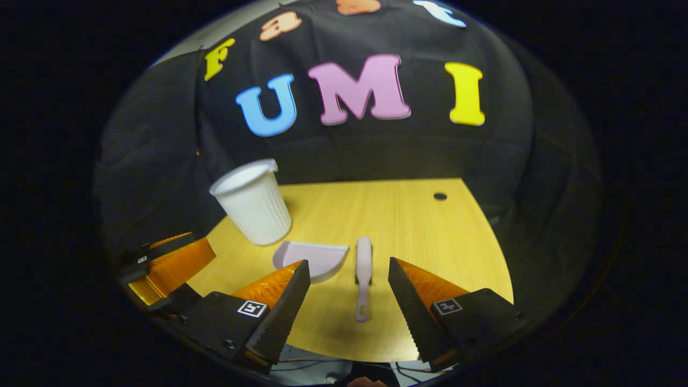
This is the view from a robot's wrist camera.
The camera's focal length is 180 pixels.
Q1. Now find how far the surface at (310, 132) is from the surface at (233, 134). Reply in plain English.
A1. Roughly 11 inches in a straight line.

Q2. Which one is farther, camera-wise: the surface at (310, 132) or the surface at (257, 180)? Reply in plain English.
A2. I think the surface at (310, 132).

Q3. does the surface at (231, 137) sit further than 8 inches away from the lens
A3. Yep

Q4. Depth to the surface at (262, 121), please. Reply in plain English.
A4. The depth is 16 inches.

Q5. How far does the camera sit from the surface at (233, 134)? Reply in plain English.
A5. The surface at (233, 134) sits about 17 inches away.

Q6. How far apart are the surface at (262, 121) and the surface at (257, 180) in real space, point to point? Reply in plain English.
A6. About 9 inches.

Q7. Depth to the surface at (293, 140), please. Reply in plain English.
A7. 17 inches or so.

